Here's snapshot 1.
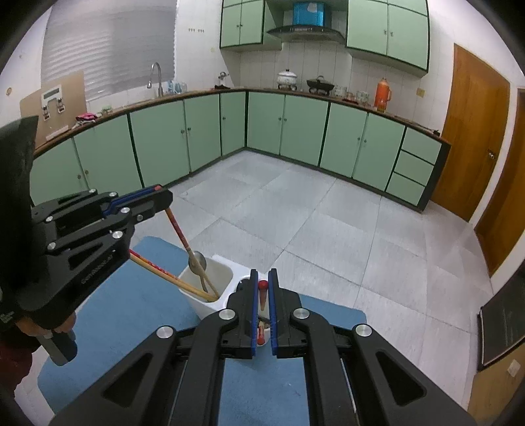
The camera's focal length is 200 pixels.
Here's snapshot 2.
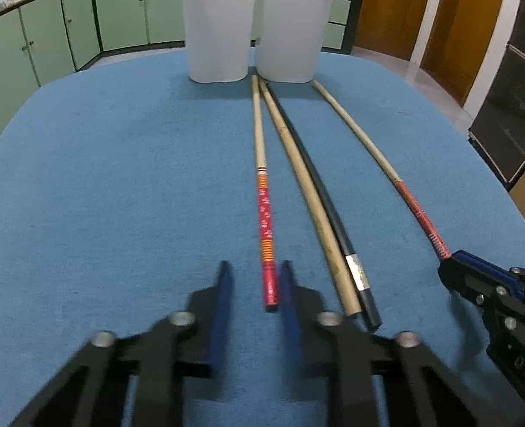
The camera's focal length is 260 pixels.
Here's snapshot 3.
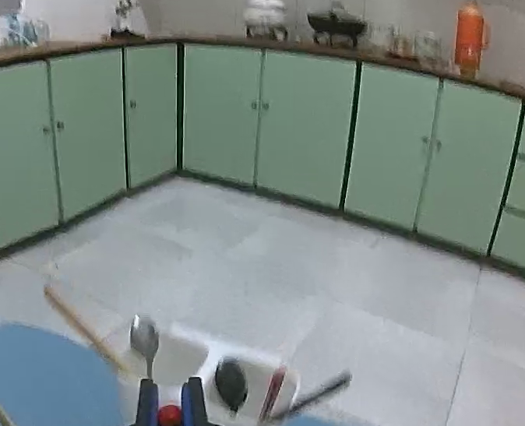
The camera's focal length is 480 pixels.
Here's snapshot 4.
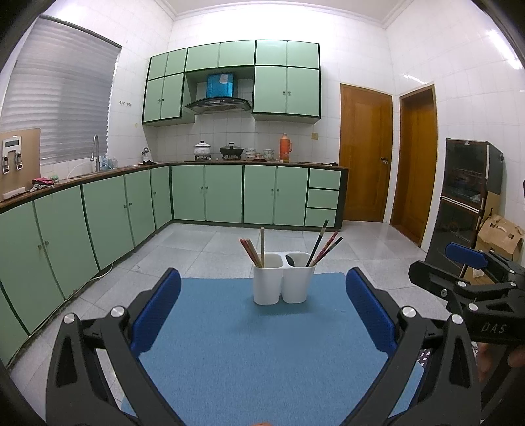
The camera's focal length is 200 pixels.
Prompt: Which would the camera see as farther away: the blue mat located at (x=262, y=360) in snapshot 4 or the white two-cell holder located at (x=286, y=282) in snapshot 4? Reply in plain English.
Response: Farther: the white two-cell holder

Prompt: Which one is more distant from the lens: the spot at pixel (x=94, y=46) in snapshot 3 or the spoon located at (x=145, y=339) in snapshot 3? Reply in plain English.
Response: Farther: the spot at pixel (x=94, y=46) in snapshot 3

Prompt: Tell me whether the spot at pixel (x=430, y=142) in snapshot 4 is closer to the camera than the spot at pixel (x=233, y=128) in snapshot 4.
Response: Yes.

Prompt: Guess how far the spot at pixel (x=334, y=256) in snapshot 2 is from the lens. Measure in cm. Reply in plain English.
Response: Depth: 12.9 cm.

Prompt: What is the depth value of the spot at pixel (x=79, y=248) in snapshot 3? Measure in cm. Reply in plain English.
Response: Around 179.7 cm.

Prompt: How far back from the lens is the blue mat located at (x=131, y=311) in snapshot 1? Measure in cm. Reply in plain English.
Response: Estimated at 32.0 cm.

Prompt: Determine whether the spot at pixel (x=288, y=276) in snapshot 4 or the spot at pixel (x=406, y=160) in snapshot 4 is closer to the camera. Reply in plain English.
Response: The closer one is the spot at pixel (x=288, y=276) in snapshot 4.

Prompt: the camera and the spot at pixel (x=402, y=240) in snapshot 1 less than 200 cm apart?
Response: Yes.

